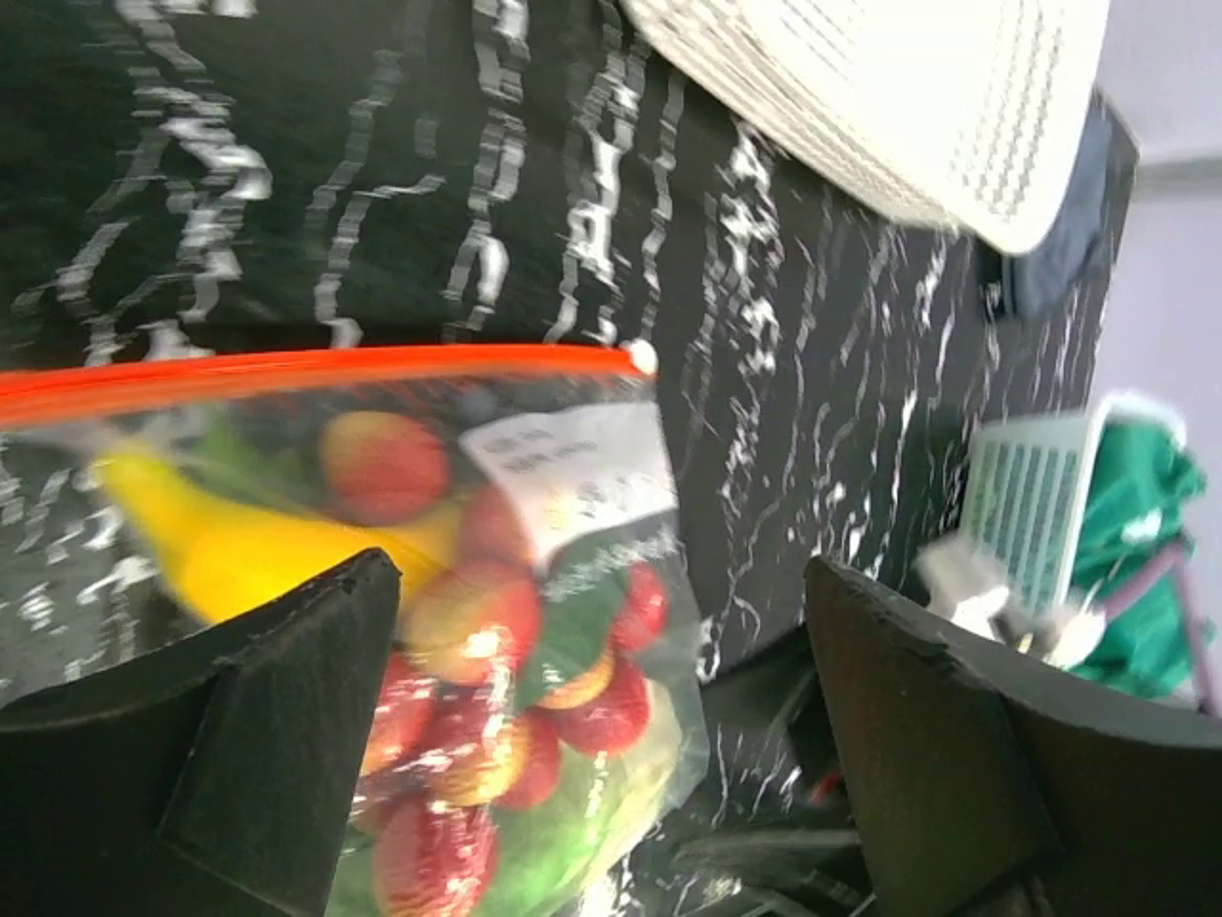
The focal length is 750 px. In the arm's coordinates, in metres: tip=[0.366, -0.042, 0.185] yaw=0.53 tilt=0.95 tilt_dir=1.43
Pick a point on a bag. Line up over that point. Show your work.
Bag: pixel (566, 467)
Where the gripper would land: (381, 480)
Error right in the image ≈ 0.060 m
Error up in the image ≈ 0.000 m
Image right, in the arm's axes = (cos(yaw), sin(yaw)) = (cos(0.53), sin(0.53)) = (0.863, 0.506)
Image up, in the arm's axes = (-sin(yaw), cos(yaw)) = (-0.506, 0.863)
Move = error right × image right + error up × image up = 0.060 × (0.863, 0.506) + 0.000 × (-0.506, 0.863) = (0.052, 0.030) m
Goal = tip + move = (0.366, -0.042) + (0.052, 0.030) = (0.418, -0.012) m
Length of the move = √(0.052² + 0.030²) = 0.060 m
Lined up to begin with (within 0.02 m)? 0.060 ≥ 0.02, so no
